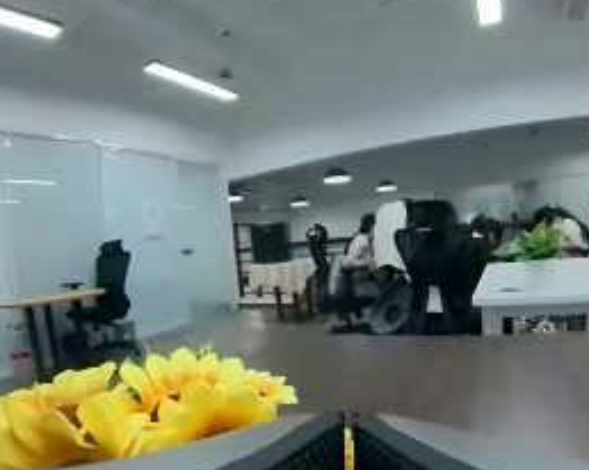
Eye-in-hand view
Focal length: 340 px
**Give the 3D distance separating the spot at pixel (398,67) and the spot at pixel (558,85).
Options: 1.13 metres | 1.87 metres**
1.87 metres

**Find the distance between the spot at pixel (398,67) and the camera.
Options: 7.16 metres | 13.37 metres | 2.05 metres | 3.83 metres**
3.83 metres

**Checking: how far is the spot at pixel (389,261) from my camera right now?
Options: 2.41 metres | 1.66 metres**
2.41 metres

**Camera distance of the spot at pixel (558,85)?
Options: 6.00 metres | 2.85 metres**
2.85 metres

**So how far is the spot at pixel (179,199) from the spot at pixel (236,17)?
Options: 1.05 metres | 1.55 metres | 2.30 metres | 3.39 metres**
2.30 metres

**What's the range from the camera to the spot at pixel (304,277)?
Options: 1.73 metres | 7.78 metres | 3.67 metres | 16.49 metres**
3.67 metres

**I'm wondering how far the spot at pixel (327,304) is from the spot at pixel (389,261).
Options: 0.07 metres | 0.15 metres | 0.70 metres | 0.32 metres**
0.70 metres

